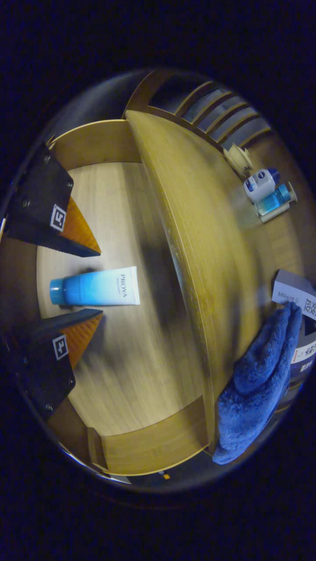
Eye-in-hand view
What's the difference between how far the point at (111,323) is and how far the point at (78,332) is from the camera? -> Around 7.6 cm
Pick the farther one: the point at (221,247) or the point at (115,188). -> The point at (115,188)
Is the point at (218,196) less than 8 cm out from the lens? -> No
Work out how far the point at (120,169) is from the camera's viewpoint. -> Around 20.5 cm
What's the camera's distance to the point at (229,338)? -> Around 8.4 cm
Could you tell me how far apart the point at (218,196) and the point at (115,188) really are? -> Around 18.6 cm
